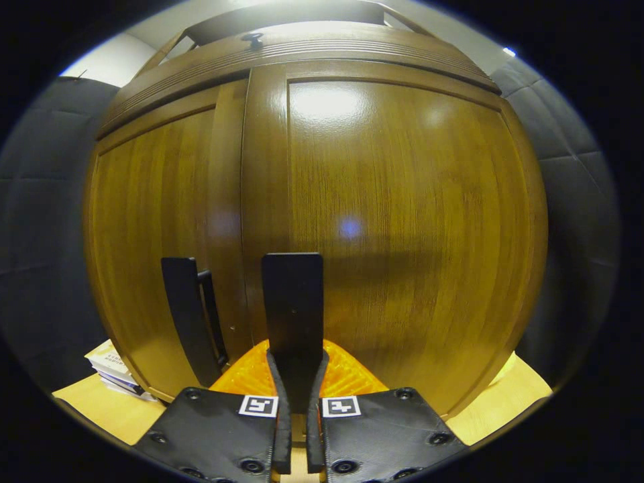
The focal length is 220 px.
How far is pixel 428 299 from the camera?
0.460 ft

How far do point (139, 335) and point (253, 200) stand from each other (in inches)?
9.07

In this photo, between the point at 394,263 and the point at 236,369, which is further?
the point at 394,263

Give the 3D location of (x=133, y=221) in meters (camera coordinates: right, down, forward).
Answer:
(-0.181, -0.025, 0.149)

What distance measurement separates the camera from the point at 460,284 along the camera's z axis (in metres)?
0.138

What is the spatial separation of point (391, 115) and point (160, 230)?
0.216 metres

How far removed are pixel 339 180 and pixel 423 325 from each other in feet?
0.444

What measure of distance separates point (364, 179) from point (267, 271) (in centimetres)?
8.9

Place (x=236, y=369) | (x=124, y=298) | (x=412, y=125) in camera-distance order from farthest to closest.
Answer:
(x=124, y=298) > (x=412, y=125) > (x=236, y=369)

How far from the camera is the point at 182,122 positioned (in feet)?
0.460

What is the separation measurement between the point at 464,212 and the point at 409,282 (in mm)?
72

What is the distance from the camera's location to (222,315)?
145mm

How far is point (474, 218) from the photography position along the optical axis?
134 mm

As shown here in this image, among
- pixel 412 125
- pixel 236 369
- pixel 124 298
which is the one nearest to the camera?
pixel 236 369

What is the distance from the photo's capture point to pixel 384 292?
0.462ft

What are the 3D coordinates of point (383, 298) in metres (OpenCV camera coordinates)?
(0.043, 0.045, 0.141)

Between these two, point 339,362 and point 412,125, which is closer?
point 339,362

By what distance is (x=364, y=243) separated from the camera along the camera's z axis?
0.138 meters

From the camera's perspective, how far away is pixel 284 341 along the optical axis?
104 millimetres

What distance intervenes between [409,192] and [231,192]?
0.399ft

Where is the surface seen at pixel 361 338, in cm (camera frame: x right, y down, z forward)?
(3.1, 8.2, 14.5)

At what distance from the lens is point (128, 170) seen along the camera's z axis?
14.5 cm
